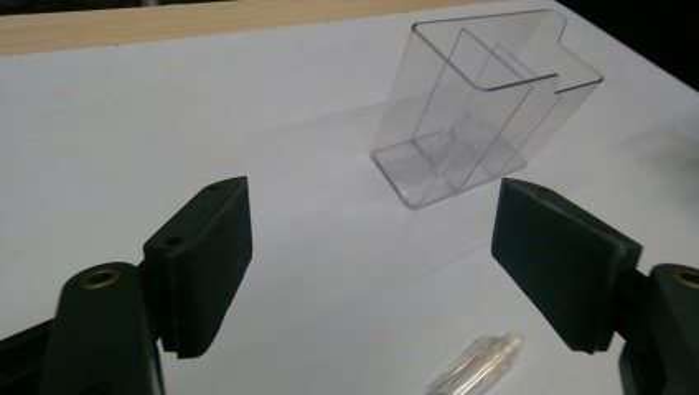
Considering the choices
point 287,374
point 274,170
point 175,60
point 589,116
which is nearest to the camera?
point 287,374

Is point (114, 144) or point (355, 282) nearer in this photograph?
point (355, 282)

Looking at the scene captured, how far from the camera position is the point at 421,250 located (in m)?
0.234

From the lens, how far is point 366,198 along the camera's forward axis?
0.251 m

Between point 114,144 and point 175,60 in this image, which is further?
point 175,60

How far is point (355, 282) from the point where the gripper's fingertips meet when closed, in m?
0.112

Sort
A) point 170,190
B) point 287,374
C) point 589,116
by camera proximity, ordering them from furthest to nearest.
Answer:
point 589,116 → point 170,190 → point 287,374

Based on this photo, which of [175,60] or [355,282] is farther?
[175,60]

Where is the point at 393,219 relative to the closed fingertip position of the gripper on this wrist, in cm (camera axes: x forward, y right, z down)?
(13.3, 2.0, 1.3)

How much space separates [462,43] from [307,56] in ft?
0.541

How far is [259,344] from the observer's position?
0.182 meters

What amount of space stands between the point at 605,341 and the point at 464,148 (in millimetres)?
150

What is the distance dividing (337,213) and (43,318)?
16.2 cm

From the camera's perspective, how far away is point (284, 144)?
26.6 cm

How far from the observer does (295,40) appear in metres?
0.350

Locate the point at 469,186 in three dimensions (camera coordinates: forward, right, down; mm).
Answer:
(270, 90, -8)

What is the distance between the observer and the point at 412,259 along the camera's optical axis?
229mm

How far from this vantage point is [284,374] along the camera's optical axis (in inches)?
6.94

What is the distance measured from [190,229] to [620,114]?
0.458 meters

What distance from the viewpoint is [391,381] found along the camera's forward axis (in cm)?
18.4

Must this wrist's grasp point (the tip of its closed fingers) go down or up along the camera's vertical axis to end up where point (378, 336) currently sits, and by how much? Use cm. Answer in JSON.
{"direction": "down", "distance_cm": 7.4}

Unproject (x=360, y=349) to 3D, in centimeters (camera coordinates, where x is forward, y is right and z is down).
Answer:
(19.0, 0.6, 8.1)

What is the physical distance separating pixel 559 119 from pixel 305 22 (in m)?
0.292

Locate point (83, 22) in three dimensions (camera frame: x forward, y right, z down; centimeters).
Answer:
(33.8, -25.4, -16.8)

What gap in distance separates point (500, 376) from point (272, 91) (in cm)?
26.0

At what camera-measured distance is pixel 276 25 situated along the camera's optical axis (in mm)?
393

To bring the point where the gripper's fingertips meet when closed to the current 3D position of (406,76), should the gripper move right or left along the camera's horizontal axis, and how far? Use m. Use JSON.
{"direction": "right", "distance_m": 0.024}
